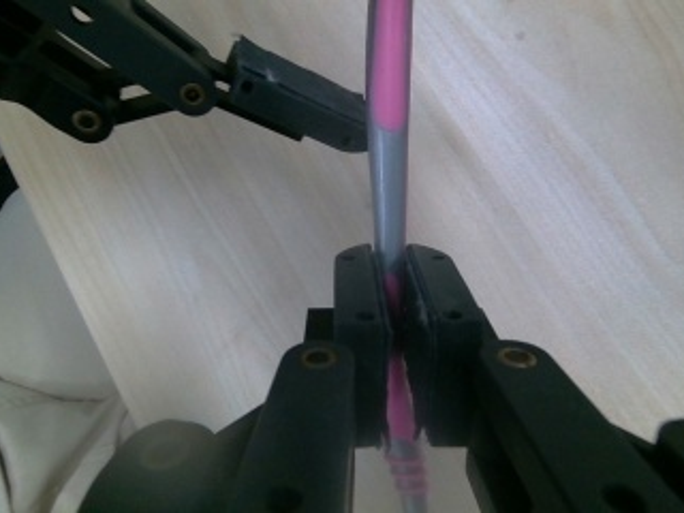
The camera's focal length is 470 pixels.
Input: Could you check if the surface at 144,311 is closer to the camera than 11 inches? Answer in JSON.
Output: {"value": true}
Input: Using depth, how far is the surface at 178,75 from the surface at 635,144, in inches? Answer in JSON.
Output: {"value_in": 6.1}
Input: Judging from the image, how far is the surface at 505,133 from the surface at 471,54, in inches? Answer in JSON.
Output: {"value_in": 1.3}
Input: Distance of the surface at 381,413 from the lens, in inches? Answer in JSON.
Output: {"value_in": 3.1}
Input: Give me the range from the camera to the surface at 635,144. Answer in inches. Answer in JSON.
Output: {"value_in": 6.5}
